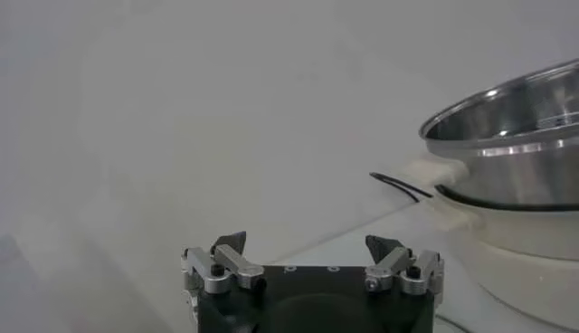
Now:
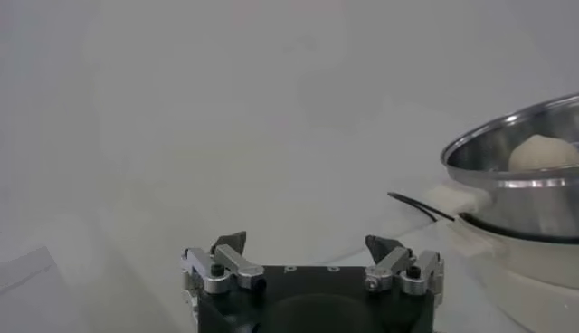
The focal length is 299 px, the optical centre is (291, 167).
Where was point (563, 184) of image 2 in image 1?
[539, 149]
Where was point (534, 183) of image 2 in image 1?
[510, 150]
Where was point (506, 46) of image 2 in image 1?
[488, 23]
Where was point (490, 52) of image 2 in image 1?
[473, 28]
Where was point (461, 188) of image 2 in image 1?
[439, 160]
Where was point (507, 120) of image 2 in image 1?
[488, 95]
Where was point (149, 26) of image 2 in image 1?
out of view
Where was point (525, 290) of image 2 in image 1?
[501, 263]
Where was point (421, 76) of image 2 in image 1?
[402, 53]
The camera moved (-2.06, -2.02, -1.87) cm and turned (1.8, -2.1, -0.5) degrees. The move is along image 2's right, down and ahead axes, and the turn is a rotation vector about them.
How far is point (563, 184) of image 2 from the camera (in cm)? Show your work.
Same point in image 1: (539, 149)
Lens distortion: small
Without the rotation = (539, 149) rotated by (-1.8, 2.1, 0.5) degrees = (558, 160)
Shift in y = 160 - 184 = -24 px
Pixels from centre = 160 - 167 = -7 px
Depth = (focal length · move down - pixels from centre · move ahead) / shift = (299 · (-2.02) - (-7) · (-1.87)) / (-24) = (-603.98 - 13.09) / (-24) = -617.07 / (-24) = 25.7 cm
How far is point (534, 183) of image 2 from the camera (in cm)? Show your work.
Same point in image 1: (510, 150)
Lens distortion: small
Without the rotation = (510, 150) rotated by (-1.8, 2.1, 0.5) degrees = (527, 161)
Shift in y = 161 - 183 = -22 px
Pixels from centre = 161 - 167 = -6 px
Depth = (focal length · move down - pixels from centre · move ahead) / shift = (299 · (-2.02) - (-6) · (-1.87)) / (-22) = (-603.98 - 11.22) / (-22) = -615.2 / (-22) = 28.0 cm
